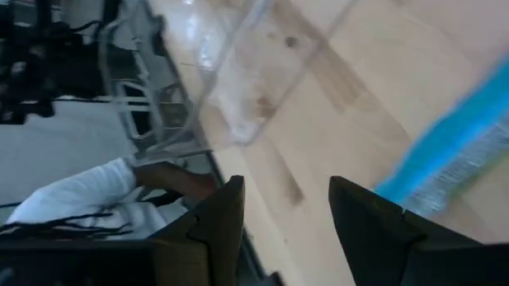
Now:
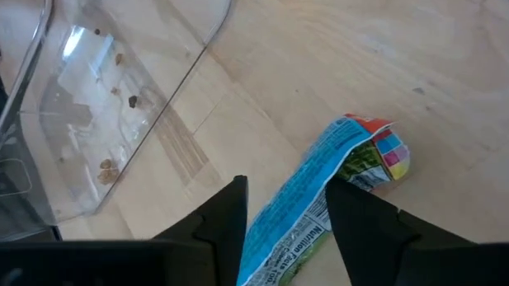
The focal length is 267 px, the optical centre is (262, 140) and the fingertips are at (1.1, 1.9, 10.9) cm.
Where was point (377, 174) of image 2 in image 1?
out of view
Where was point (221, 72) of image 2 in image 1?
out of view
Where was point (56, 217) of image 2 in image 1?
[212, 146]
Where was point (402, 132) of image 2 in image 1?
out of view
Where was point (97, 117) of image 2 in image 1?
[252, 61]
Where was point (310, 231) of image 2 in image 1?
[498, 141]
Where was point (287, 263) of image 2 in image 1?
[463, 175]
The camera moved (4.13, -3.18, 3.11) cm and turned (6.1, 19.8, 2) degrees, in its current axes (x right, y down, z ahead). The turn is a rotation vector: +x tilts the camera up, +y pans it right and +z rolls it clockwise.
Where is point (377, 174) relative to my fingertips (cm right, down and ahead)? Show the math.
Match in image 1: out of view, so can't triangulate
Depth by eye: about 10.9 cm
Right of the camera = (x - centre x) * depth / focal length = (377 - 262) * 10.9 / 267 = 4.7 cm
Down from the camera = (y - centre y) * depth / focal length = (174 - 140) * 10.9 / 267 = 1.4 cm
Offset = (right, down, depth) - fingertips = (4.7, 1.4, 10.9) - (1.1, 1.9, 10.9) = (3.6, -0.5, 0.0) cm
Between the fingers? maybe
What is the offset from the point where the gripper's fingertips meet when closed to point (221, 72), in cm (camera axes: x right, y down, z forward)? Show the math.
Match in image 1: out of view, so can't triangulate
Depth by eye: about 17.8 cm
Right of the camera = (x - centre x) * depth / focal length = (221 - 262) * 17.8 / 267 = -2.7 cm
Down from the camera = (y - centre y) * depth / focal length = (72 - 140) * 17.8 / 267 = -4.5 cm
Offset = (right, down, depth) - fingertips = (-2.7, -4.5, 17.8) - (1.1, 1.9, 10.9) = (-3.8, -6.4, 6.9) cm
Between the fingers? no
